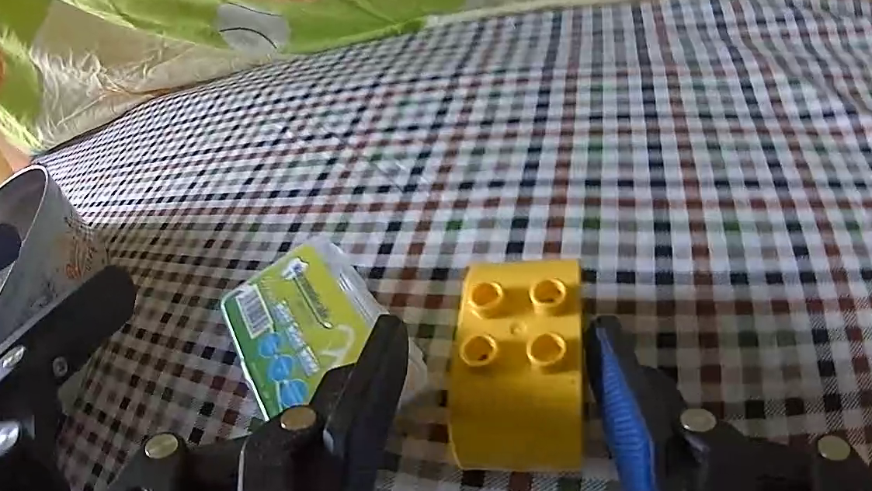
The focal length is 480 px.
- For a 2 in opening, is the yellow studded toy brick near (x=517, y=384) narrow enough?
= yes
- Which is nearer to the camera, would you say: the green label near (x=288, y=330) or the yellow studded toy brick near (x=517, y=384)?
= yellow studded toy brick
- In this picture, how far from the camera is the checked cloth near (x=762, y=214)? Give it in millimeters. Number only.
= 168
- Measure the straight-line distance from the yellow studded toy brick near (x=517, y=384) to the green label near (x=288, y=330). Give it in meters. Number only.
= 0.083
